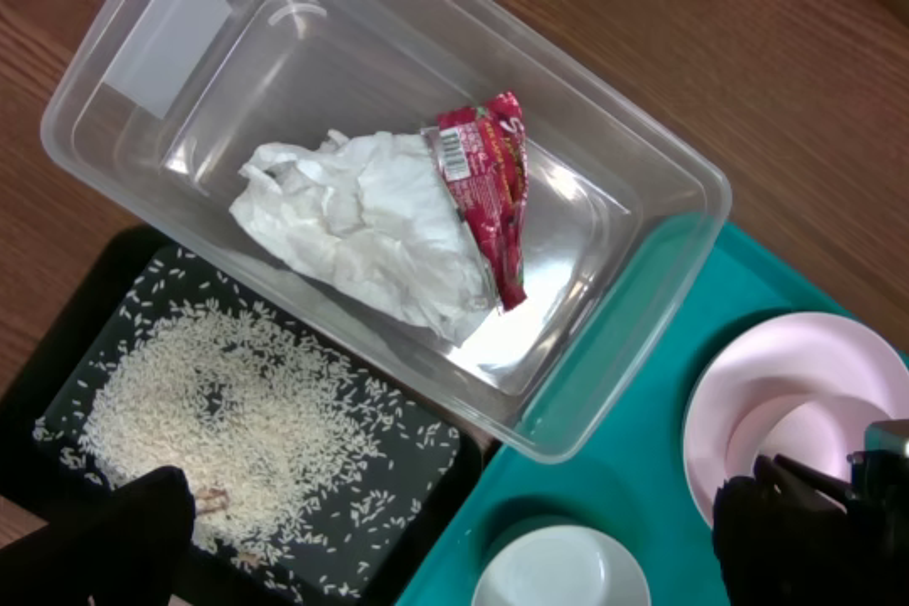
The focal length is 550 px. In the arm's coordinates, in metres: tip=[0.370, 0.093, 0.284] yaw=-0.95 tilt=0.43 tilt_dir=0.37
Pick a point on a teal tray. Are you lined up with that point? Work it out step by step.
Teal tray: at (616, 489)
Where the gripper would land: (407, 339)
Offset right in the image ~ 0.154 m
Offset up in the image ~ -0.111 m
Image right, in the arm's axes = (cos(yaw), sin(yaw)) = (cos(-0.95), sin(-0.95)) = (0.582, -0.813)
Image up, in the arm's axes = (-sin(yaw), cos(yaw)) = (0.813, 0.582)
Move = offset right * image right + offset up * image up = 0.154 * (0.582, -0.813) + (-0.111) * (0.813, 0.582) = (-0.001, -0.190) m
New position = tip + move = (0.370, 0.093) + (-0.001, -0.190) = (0.369, -0.097) m
Distance to move = sqrt((-0.001)**2 + (-0.190)**2) = 0.190 m
Lined up (within 0.02 m)? 0.190 >= 0.02, so no
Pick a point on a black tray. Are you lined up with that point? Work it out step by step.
Black tray: at (22, 472)
Where the gripper would land: (407, 339)
Offset right in the image ~ -0.251 m
Offset up in the image ~ -0.088 m
Image right, in the arm's axes = (cos(yaw), sin(yaw)) = (cos(-0.95), sin(-0.95)) = (0.582, -0.813)
Image up, in the arm's axes = (-sin(yaw), cos(yaw)) = (0.813, 0.582)
Move = offset right * image right + offset up * image up = -0.251 * (0.582, -0.813) + (-0.088) * (0.813, 0.582) = (-0.218, 0.153) m
New position = tip + move = (0.370, 0.093) + (-0.218, 0.153) = (0.152, 0.246) m
Distance to move = sqrt((-0.218)**2 + 0.153**2) = 0.266 m
Lined up (within 0.02 m)? 0.266 >= 0.02, so no
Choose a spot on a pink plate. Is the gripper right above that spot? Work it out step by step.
Pink plate: at (808, 354)
Where the gripper would land: (407, 339)
Offset right in the image ~ 0.295 m
Offset up in the image ~ -0.011 m
Image right, in the arm's axes = (cos(yaw), sin(yaw)) = (cos(-0.95), sin(-0.95)) = (0.582, -0.813)
Image up, in the arm's axes = (-sin(yaw), cos(yaw)) = (0.813, 0.582)
Move = offset right * image right + offset up * image up = 0.295 * (0.582, -0.813) + (-0.011) * (0.813, 0.582) = (0.163, -0.246) m
New position = tip + move = (0.370, 0.093) + (0.163, -0.246) = (0.533, -0.153) m
Distance to move = sqrt(0.163**2 + (-0.246)**2) = 0.295 m
Lined up (within 0.02 m)? 0.295 >= 0.02, so no
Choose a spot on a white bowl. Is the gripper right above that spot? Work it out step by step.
White bowl: at (564, 566)
Where the gripper would land: (407, 339)
Offset right in the image ~ 0.115 m
Offset up in the image ~ -0.166 m
Image right, in the arm's axes = (cos(yaw), sin(yaw)) = (cos(-0.95), sin(-0.95)) = (0.582, -0.813)
Image up, in the arm's axes = (-sin(yaw), cos(yaw)) = (0.813, 0.582)
Move = offset right * image right + offset up * image up = 0.115 * (0.582, -0.813) + (-0.166) * (0.813, 0.582) = (-0.068, -0.190) m
New position = tip + move = (0.370, 0.093) + (-0.068, -0.190) = (0.302, -0.097) m
Distance to move = sqrt((-0.068)**2 + (-0.190)**2) = 0.202 m
Lined up (within 0.02 m)? 0.202 >= 0.02, so no
